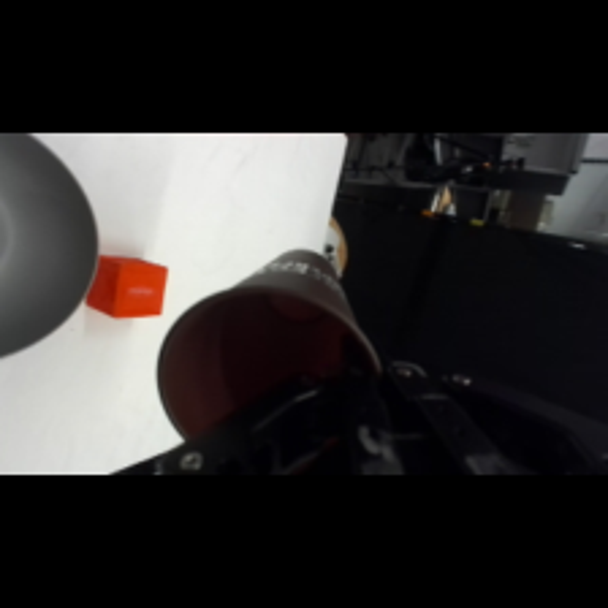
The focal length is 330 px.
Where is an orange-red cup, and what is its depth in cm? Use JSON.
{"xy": [126, 286], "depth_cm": 33.0}
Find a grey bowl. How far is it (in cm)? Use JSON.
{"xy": [31, 245], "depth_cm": 28.1}
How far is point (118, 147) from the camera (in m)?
0.336
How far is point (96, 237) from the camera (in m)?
0.277
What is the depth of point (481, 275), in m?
1.151
